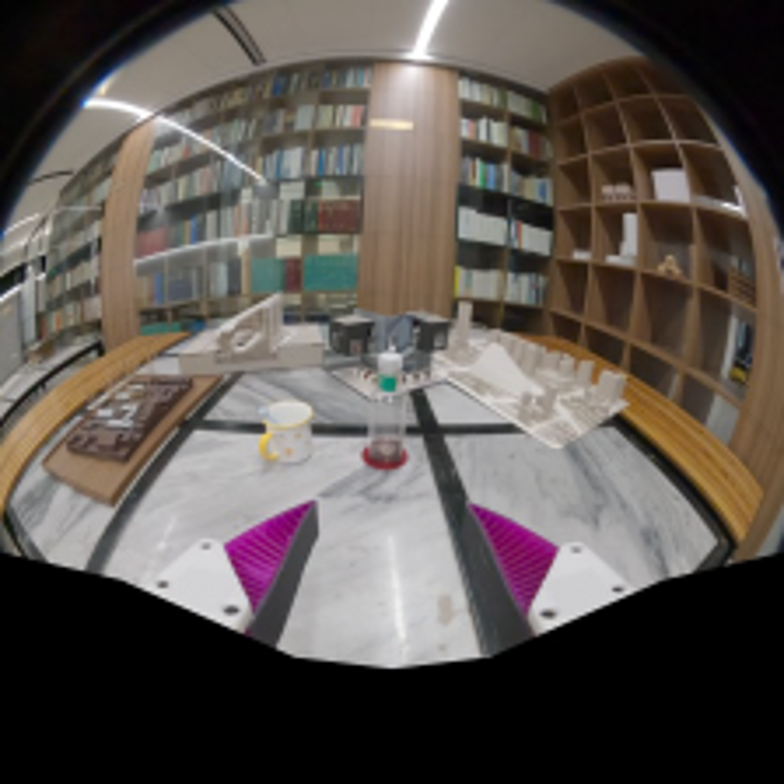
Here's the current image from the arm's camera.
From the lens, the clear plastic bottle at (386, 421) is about 20 inches away.
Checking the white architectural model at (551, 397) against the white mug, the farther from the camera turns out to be the white architectural model.
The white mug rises 3 inches from the table.
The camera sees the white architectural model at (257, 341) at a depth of 38 inches.
